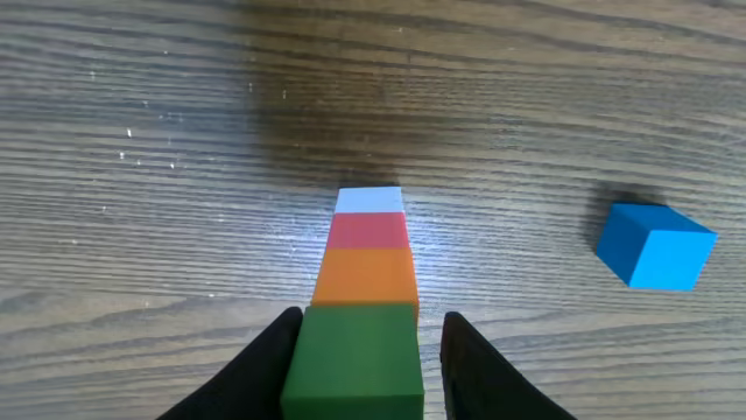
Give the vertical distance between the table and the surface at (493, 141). around 0.0 centimeters
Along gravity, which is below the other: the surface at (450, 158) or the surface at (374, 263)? the surface at (450, 158)
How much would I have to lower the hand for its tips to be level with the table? around 7.3 centimeters
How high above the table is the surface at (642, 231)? around 2.2 centimeters
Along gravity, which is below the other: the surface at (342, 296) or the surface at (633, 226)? the surface at (633, 226)
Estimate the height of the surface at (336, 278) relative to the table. around 6.9 centimeters
